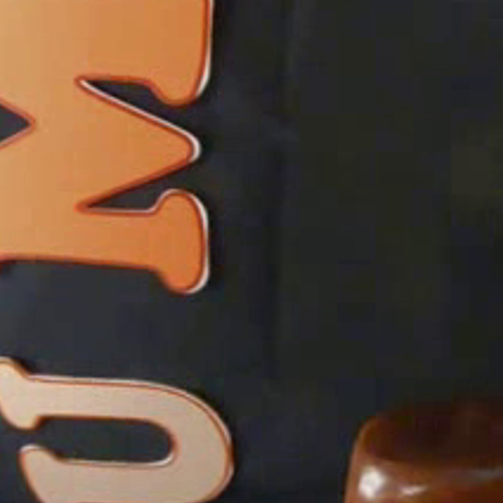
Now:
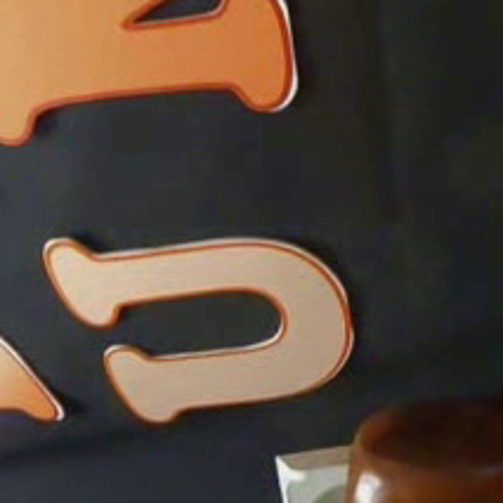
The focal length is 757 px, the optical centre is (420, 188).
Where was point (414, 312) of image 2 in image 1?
[284, 459]
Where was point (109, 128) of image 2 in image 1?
[54, 282]
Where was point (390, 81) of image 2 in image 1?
[276, 281]
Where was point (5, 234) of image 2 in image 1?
out of view
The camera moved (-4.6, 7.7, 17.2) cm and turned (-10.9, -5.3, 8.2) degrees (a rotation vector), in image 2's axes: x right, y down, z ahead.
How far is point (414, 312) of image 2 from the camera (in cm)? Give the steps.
Match in image 1: (284, 459)
Lens distortion: too large to triangulate
Depth by eye ≈ 74.5 cm
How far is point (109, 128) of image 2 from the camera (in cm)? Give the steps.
Match in image 1: (54, 282)
Lens distortion: too large to triangulate
Depth by eye ≈ 61.8 cm
